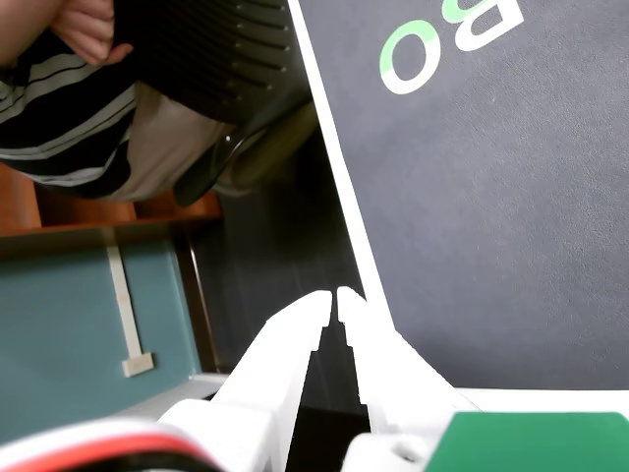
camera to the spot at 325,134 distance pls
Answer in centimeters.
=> 24.7 cm.
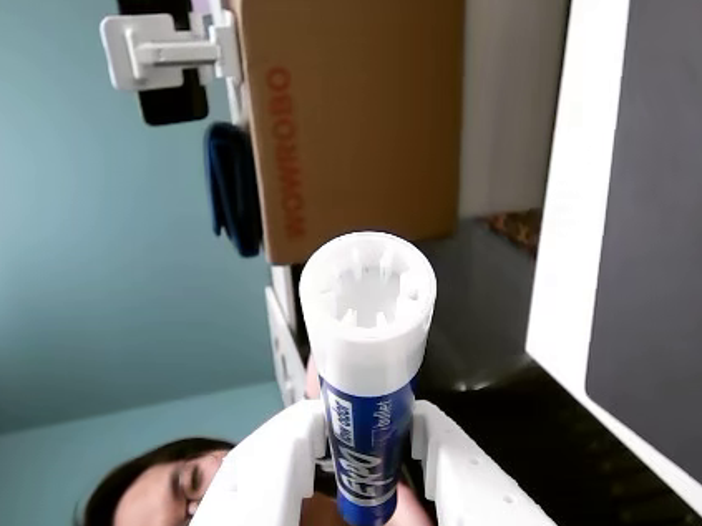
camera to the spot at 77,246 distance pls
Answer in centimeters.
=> 327.2 cm.
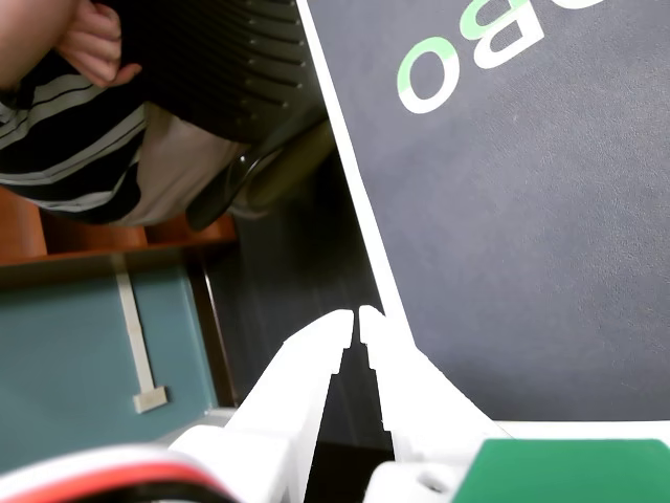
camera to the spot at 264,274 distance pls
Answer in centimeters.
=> 109.4 cm.
